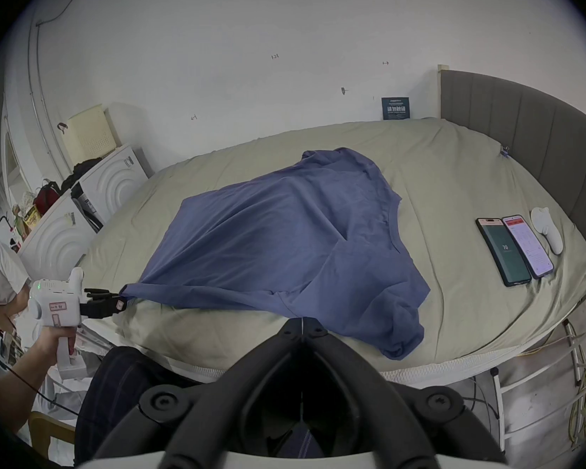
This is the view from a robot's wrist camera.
> Order the spot at pixel (344, 238) and the spot at pixel (241, 65) by distance to the camera: which is closest? Format: JSON
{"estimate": "spot at pixel (344, 238)"}
> Compare the depth of the spot at pixel (308, 87) and the spot at pixel (430, 282). Which is farther? Format: JSON
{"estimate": "spot at pixel (308, 87)"}
> how far away is the spot at pixel (411, 380) from the camera in this shot
Use cm. Format: JSON
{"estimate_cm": 17.2}
> Taking the spot at pixel (203, 327) as the reference, how far behind it is the spot at pixel (468, 154) in depth in cm? Format: JSON
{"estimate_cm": 15.8}
